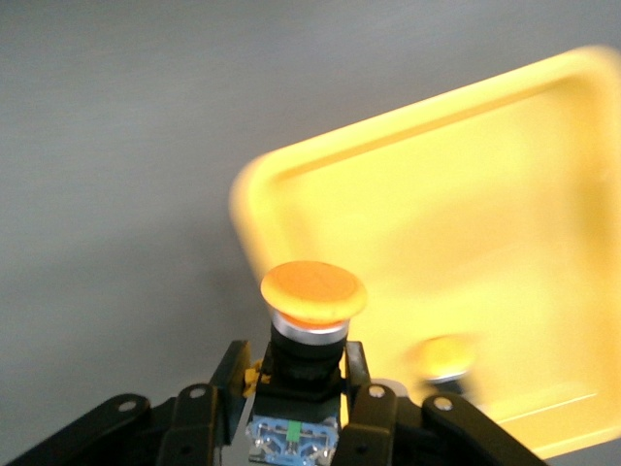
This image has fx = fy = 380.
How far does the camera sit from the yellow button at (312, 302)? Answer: 0.13m
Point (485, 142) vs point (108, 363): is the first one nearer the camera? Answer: yes
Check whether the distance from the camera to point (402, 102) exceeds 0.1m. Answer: yes
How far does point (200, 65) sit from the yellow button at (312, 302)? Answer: 0.20m
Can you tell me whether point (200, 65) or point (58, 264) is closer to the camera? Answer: point (200, 65)
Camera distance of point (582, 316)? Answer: 0.32m
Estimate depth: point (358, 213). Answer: 0.28m
